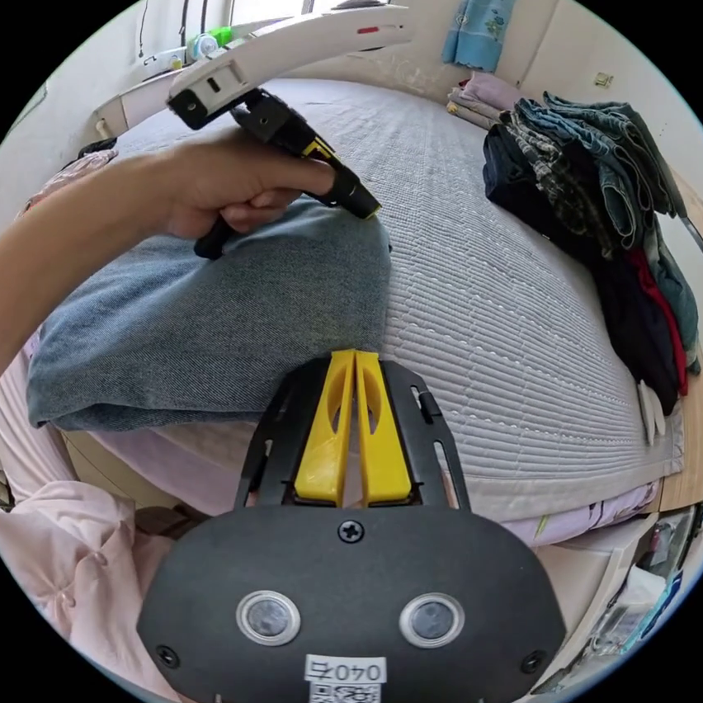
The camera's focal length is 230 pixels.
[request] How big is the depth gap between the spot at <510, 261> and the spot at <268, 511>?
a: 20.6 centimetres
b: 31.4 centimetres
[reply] a
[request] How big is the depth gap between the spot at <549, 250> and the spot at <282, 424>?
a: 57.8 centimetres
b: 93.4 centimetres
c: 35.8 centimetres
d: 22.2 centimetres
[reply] d
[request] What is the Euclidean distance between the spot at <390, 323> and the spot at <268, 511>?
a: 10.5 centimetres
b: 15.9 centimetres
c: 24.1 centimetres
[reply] b
